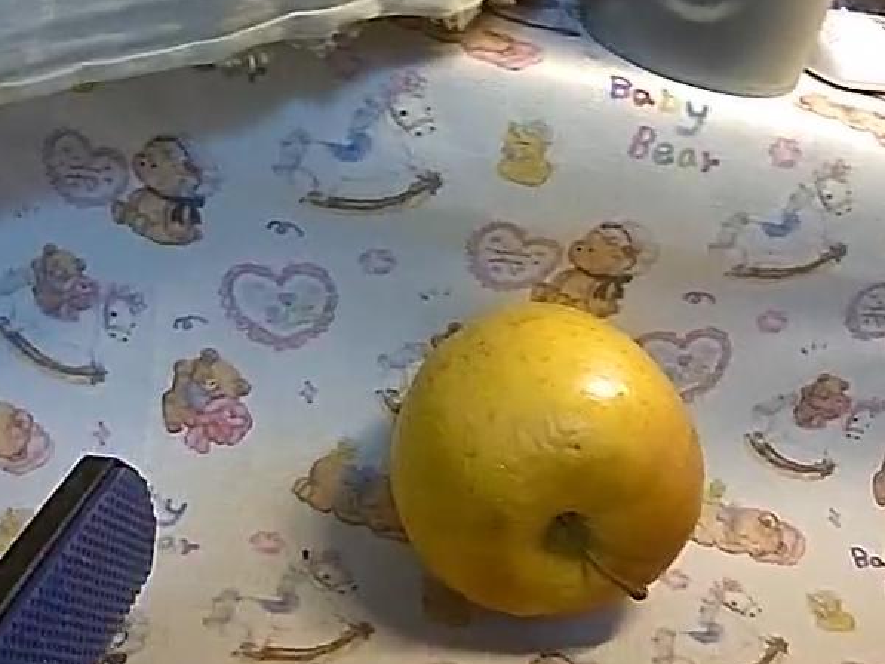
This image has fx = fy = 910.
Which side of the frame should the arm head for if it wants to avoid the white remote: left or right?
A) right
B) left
B
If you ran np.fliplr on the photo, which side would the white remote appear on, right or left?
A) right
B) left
B
